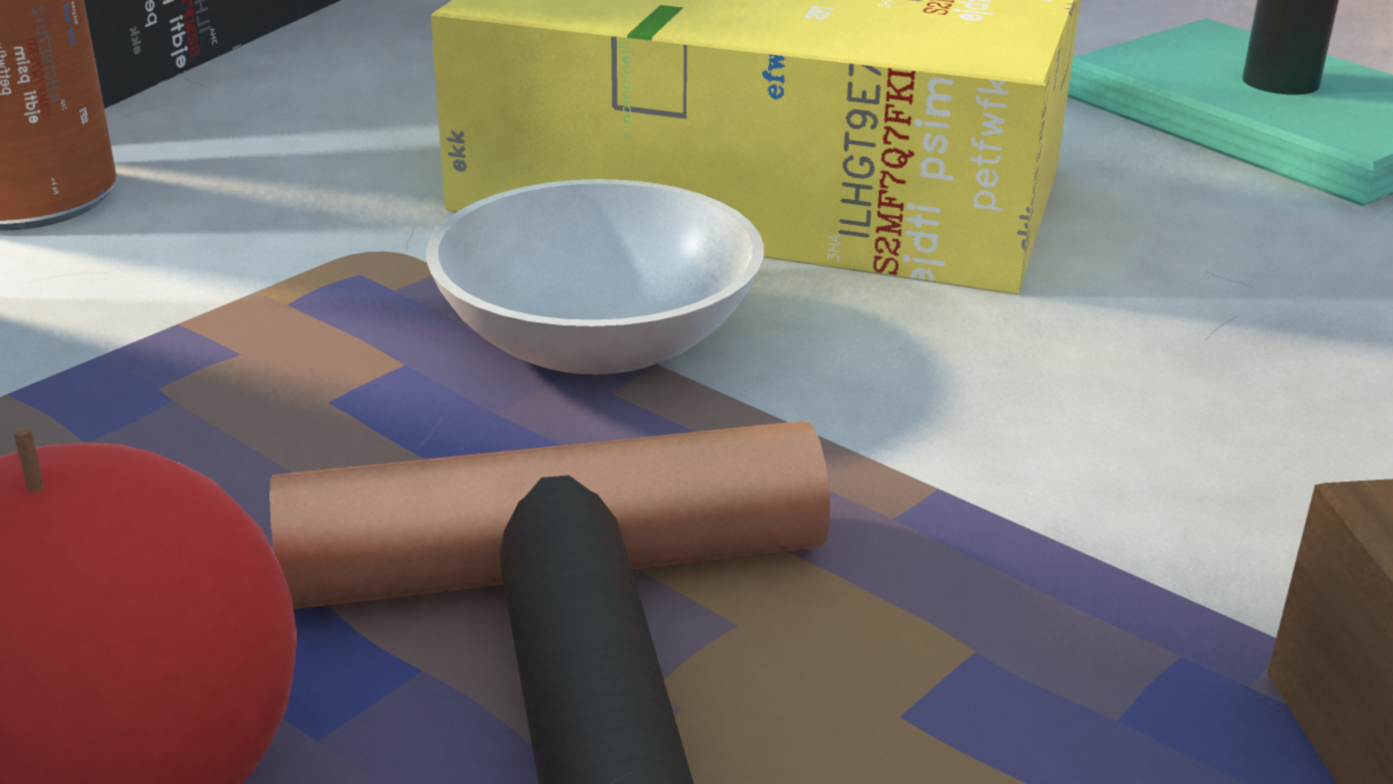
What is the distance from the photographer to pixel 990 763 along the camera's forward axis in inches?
11.26

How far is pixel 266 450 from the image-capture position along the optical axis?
371 mm

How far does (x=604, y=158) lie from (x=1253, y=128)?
217 millimetres

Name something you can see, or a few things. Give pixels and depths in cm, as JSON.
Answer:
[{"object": "bowl", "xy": [595, 271], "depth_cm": 43.9}, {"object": "hammer", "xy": [561, 562], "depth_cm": 29.3}]

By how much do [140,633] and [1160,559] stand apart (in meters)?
0.21

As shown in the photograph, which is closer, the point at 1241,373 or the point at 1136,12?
the point at 1241,373

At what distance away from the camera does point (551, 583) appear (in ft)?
0.95

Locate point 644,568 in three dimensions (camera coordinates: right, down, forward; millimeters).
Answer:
(-11, 37, 334)

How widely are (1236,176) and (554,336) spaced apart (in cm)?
26.1

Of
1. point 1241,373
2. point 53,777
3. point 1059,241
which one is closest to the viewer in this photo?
point 53,777

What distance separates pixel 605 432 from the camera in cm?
38.0

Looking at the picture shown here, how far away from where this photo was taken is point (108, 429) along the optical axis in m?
0.38

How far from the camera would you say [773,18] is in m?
0.46

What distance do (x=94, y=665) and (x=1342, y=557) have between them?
20.3 cm

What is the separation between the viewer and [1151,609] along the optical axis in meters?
0.33

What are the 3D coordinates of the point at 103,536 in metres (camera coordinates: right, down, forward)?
(-0.088, 0.021, 0.237)

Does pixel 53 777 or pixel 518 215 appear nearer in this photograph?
pixel 53 777

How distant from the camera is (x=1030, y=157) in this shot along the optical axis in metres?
0.42
